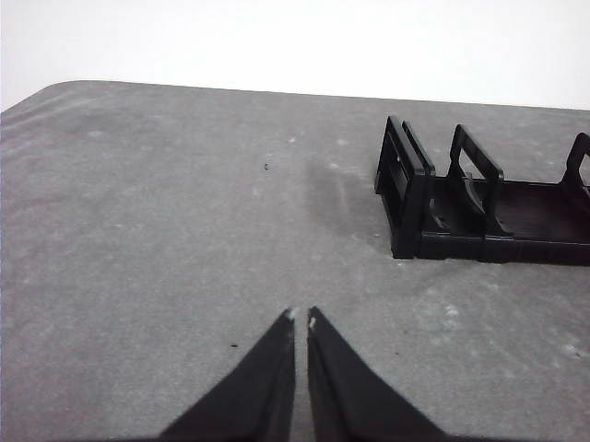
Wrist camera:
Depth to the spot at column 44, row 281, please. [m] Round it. 0.29 m or so.
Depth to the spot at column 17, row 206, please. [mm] Maybe 370 mm.
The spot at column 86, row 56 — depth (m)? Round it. Somewhere near 0.68 m.
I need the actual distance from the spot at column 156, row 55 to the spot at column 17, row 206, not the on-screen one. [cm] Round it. They're about 40 cm apart.
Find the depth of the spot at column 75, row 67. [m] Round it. It's roughly 0.69 m from the lens.
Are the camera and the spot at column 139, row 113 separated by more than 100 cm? no
